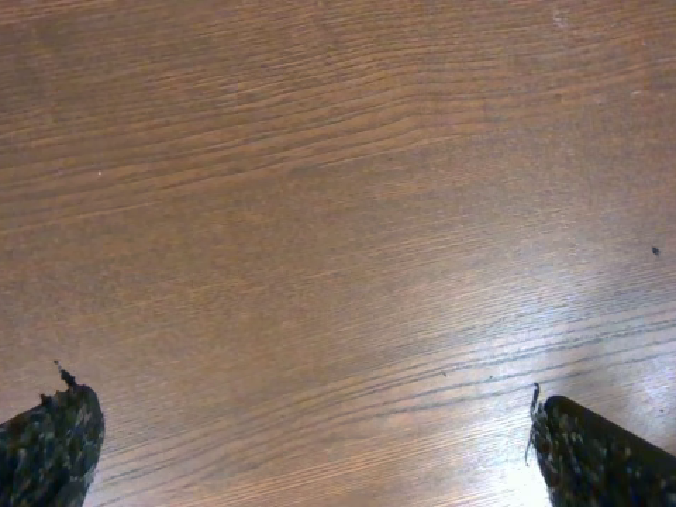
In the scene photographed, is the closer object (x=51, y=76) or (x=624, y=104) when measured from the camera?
(x=51, y=76)

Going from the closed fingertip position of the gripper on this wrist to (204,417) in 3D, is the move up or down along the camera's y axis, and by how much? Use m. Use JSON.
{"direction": "down", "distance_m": 0.064}

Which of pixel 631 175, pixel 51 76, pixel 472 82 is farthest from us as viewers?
pixel 631 175

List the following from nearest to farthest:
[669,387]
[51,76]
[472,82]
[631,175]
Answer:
1. [51,76]
2. [472,82]
3. [631,175]
4. [669,387]

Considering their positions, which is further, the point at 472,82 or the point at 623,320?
the point at 623,320

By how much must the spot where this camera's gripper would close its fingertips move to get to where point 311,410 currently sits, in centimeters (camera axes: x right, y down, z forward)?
(-1.3, 6.2, 18.3)

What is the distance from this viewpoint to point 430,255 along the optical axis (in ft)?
0.91

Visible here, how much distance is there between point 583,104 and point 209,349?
0.879ft

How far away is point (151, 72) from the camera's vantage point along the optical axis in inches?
9.55

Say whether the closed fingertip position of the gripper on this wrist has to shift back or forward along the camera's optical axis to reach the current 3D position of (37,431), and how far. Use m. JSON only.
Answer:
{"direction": "back", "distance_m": 0.023}

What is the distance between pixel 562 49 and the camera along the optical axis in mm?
272

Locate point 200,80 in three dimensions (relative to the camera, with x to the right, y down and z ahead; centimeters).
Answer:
(-7.5, -9.4, 24.6)

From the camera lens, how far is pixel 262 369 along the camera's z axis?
271mm

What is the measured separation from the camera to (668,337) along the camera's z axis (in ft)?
1.00

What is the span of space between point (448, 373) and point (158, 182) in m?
0.21

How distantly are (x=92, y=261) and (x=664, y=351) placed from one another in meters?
0.36

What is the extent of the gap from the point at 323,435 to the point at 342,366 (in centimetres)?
4.6

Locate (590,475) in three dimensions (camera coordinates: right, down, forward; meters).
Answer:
(0.044, 0.039, 0.080)

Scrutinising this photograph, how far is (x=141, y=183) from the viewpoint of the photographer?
24.9cm

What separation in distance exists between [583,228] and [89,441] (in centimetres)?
29.0

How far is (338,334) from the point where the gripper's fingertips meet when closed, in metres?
0.18

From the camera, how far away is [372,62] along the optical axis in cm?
25.8

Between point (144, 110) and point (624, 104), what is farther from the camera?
point (624, 104)

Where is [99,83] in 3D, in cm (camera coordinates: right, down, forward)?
(-12.7, -9.0, 24.0)

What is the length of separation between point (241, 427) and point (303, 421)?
1.47 inches

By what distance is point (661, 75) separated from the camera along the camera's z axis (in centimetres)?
28.3

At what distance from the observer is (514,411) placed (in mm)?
298
